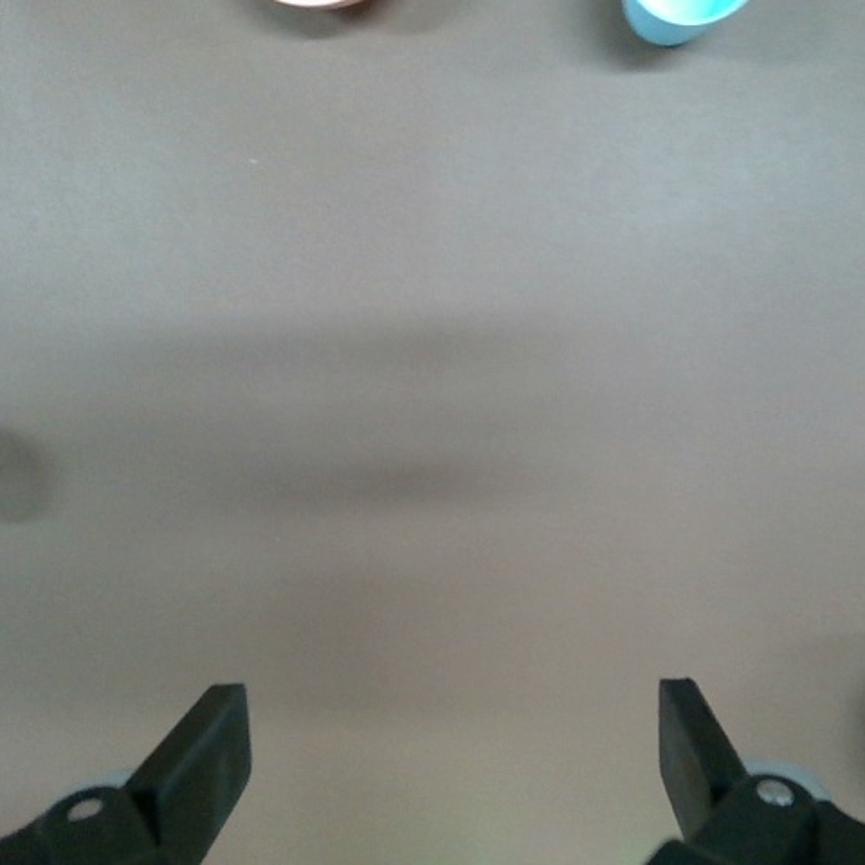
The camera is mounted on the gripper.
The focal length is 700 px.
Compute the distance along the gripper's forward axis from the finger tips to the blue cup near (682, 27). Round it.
10 in
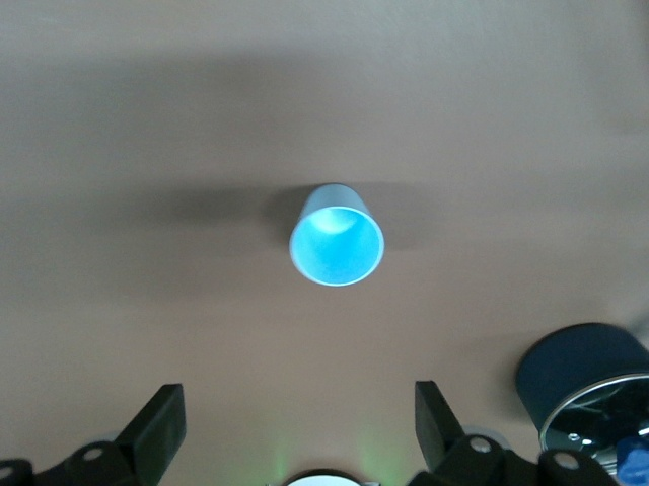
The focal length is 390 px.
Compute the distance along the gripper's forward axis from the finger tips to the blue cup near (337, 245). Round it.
9 in
